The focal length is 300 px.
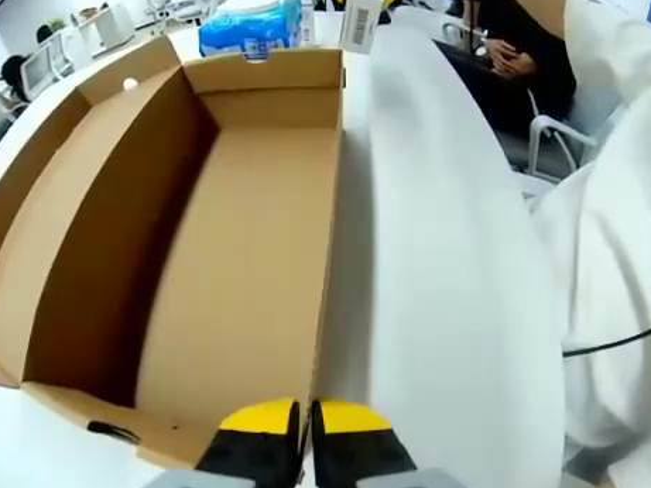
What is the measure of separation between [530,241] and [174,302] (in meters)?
0.30

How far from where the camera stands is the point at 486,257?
0.22m

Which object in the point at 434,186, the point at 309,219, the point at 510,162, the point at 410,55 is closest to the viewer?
the point at 309,219

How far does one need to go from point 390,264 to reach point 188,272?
151mm

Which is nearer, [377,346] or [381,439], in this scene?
[381,439]

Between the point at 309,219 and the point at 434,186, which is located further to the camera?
the point at 434,186

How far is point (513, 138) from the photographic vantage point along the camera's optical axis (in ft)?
2.55

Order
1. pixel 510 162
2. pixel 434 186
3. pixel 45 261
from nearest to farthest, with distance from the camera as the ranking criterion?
1. pixel 45 261
2. pixel 434 186
3. pixel 510 162

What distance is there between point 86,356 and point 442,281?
252mm

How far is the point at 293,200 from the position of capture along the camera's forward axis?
0.784ft

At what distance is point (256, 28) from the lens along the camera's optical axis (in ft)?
0.79

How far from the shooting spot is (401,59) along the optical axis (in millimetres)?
396

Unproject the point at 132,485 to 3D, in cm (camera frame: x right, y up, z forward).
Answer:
(-13.5, -17.1, 12.4)

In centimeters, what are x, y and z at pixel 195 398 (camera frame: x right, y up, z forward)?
(-8.3, -10.0, 16.1)

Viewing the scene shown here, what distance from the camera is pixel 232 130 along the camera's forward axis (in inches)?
11.39

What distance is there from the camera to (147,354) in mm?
174

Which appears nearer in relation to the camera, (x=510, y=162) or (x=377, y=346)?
(x=377, y=346)

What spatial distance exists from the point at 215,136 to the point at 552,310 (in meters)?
0.36

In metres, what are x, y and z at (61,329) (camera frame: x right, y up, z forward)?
(-0.151, -0.046, 0.115)

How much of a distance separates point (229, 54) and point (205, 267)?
192 millimetres

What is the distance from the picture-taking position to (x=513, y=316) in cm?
19.3

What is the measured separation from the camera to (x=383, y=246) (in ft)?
0.73

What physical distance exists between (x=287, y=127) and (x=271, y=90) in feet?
0.15
